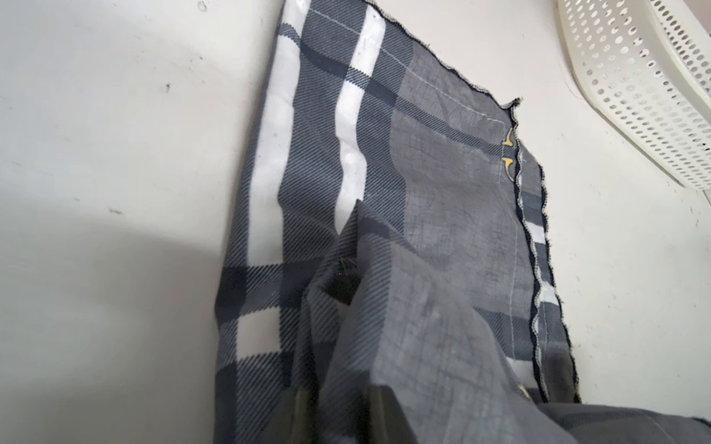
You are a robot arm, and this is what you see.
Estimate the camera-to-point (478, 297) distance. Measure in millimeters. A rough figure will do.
210 mm.

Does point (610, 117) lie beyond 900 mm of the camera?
No.

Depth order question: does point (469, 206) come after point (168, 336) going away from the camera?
Yes.

